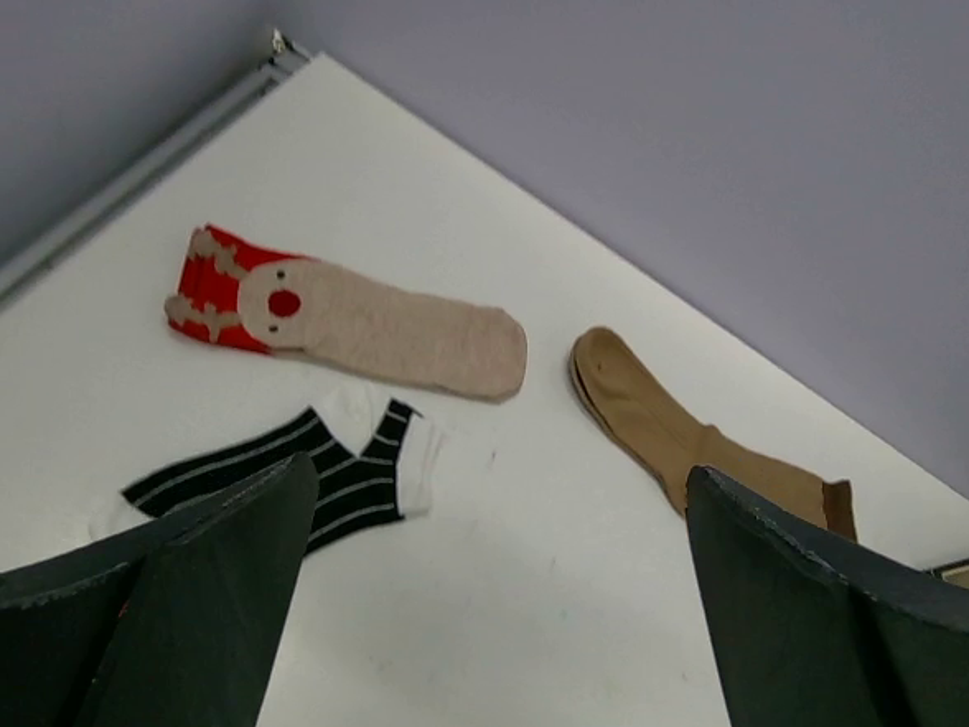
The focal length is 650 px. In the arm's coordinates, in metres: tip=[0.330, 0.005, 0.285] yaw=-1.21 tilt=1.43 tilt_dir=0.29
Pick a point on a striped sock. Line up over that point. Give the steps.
Striped sock: at (371, 445)
Where the gripper would land: (294, 651)
Offset right in the picture ≈ 0.023 m
Offset up in the picture ≈ 0.127 m
Picture right, in the arm's axes = (cos(yaw), sin(yaw)) = (cos(-1.21), sin(-1.21)) = (0.353, -0.936)
Picture up, in the arm's axes = (-sin(yaw), cos(yaw)) = (0.936, 0.353)
Move = offset right × picture right + offset up × picture up = 0.023 × (0.353, -0.936) + 0.127 × (0.936, 0.353) = (0.127, 0.023) m
Target = tip + move = (0.330, 0.005) + (0.127, 0.023) = (0.457, 0.028) m
Length of the move = √(0.127² + 0.023²) = 0.129 m
Lined up already (within 0.02 m)? 0.129 ≥ 0.02, so no
